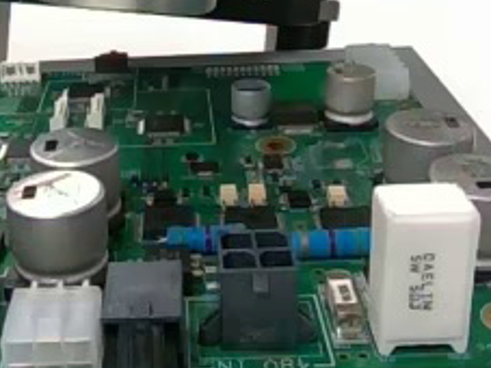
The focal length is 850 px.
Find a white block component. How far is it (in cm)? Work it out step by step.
Pixel: (425, 252)
Edges: (425, 185), (425, 345)
Span in pixels = 345 - 185 = 160 px
Actual span: about 2.5 cm
Distance = focal length * actual span / span in pixels = 850 * 2.5 / 160 = 13.3 cm
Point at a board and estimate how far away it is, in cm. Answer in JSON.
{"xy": [204, 150], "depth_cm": 21.3}
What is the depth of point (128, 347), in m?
0.122
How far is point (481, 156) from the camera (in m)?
0.165
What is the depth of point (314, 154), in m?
0.206
